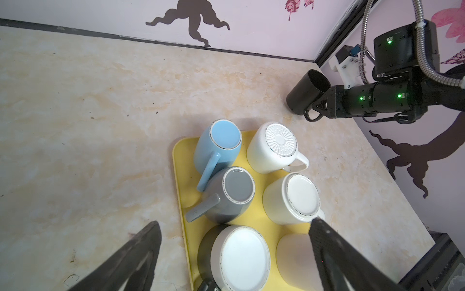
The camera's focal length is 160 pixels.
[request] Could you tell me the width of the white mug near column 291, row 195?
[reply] 10.8 cm
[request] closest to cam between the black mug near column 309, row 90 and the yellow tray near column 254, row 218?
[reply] the yellow tray
